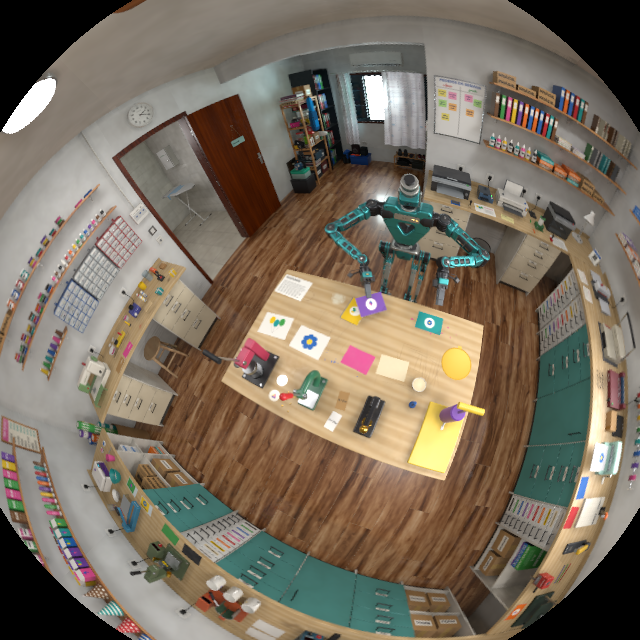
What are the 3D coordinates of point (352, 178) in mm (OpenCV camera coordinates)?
(605, -2634, 3557)

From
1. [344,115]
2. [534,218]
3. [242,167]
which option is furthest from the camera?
[344,115]

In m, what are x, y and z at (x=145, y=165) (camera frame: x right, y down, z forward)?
(-3.605, -3.192, 2.808)

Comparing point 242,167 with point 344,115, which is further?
point 344,115

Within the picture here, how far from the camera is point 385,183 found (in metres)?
3.308

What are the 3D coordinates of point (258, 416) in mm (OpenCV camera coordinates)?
(-571, 896, 1891)

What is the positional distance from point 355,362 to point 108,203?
8.307 feet

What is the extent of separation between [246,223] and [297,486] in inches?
131.00

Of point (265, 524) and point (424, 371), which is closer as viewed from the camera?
point (424, 371)

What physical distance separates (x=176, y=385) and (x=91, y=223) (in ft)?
6.626

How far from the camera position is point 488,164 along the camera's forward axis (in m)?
1.380

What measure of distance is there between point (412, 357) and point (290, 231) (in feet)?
8.656

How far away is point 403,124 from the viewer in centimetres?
281.6

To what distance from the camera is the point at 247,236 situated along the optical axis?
3.184m

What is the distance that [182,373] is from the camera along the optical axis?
2269 mm

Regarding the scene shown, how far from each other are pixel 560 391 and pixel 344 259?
104.38 inches

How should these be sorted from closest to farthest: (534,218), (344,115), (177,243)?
(534,218)
(177,243)
(344,115)

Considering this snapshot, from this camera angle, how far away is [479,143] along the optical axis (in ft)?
4.091

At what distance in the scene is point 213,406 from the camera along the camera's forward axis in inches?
79.12

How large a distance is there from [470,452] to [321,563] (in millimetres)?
1551

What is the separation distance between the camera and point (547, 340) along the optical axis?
54.37 inches

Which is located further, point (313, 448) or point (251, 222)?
point (251, 222)

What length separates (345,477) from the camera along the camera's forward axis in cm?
150.4
